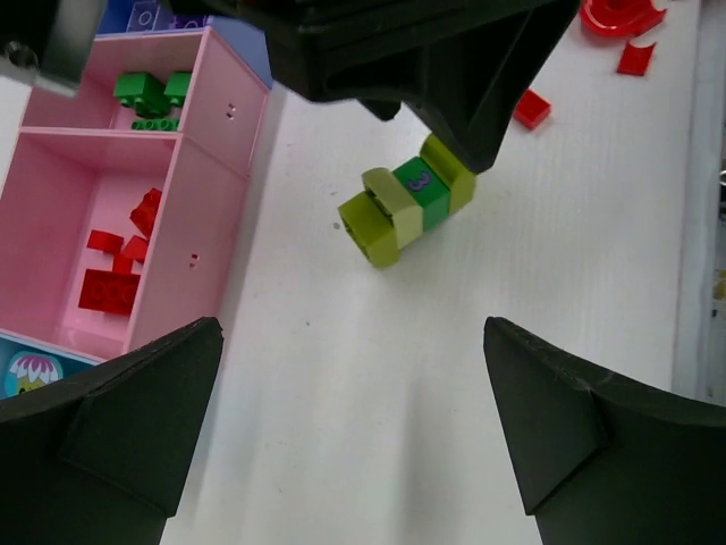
After a pan to centre the smaller pink bin at (227,102) that stops halfway, on which side of centre does the smaller pink bin at (227,102) remain, right or left?

left

Would tapping the smaller pink bin at (227,102) from the right move it closer to the middle of the image?

no

